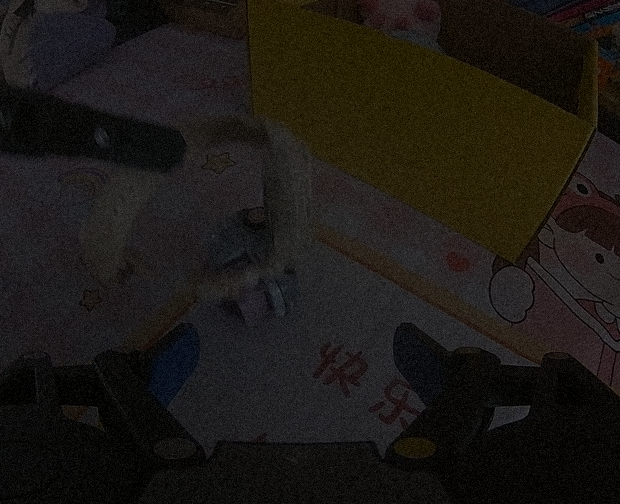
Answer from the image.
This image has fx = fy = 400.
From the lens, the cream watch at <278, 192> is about 14.5 cm away.
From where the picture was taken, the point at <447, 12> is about 35.0 cm away.
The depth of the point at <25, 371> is 7.1 cm.
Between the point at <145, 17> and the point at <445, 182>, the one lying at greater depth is the point at <145, 17>.
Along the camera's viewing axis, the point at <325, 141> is 29.7 cm out.
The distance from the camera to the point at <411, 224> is 27.7 cm.
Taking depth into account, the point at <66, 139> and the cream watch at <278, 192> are 7.8 cm apart.
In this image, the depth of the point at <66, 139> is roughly 8.5 cm.
